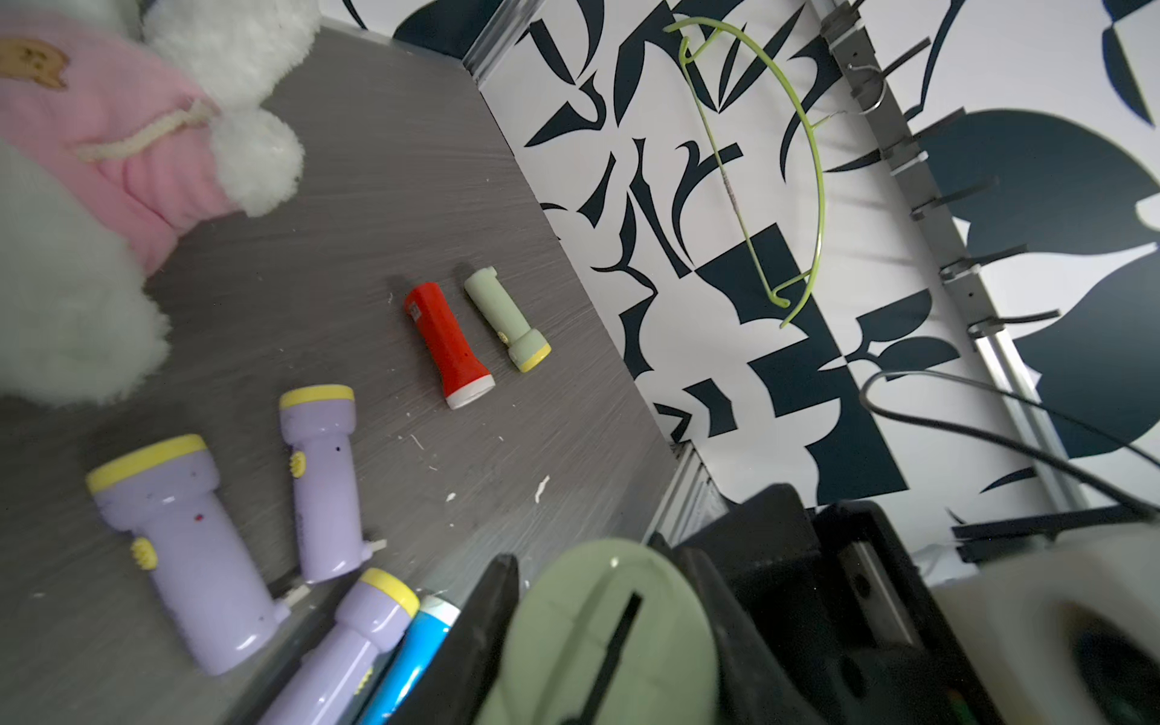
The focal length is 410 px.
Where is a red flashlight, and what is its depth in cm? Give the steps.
Pixel: (448, 345)
Opposite edges: (417, 286), (474, 400)
Size in the image = √((474 − 417)² + (400 − 286)²) = 127 px
Real size ≈ 12.0 cm
Distance = focal length × real size ÷ size in the image = 410 × 12.0 ÷ 127 = 38.7 cm
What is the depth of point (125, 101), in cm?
21.5
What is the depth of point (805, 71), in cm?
52.2
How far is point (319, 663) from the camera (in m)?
0.242
